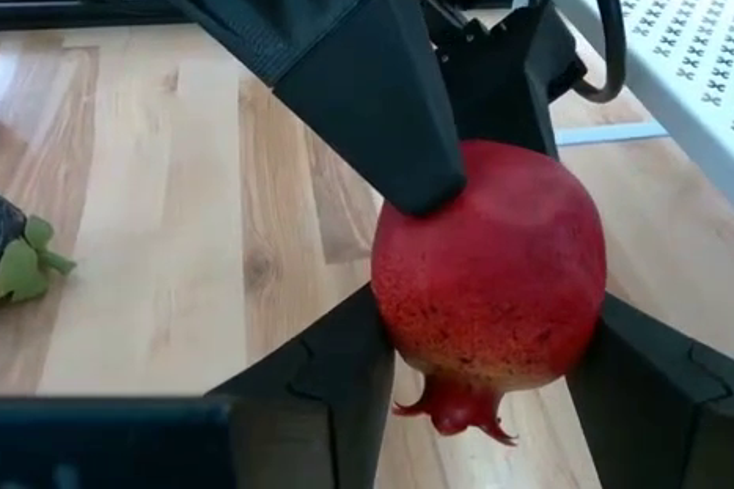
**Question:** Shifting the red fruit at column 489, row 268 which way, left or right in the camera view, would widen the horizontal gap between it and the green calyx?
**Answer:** Right

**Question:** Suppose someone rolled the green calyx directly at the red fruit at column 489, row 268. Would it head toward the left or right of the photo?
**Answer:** Right

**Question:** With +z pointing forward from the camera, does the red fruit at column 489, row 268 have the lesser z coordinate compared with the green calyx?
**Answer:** Yes

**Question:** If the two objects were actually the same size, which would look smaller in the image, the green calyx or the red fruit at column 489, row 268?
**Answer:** The green calyx

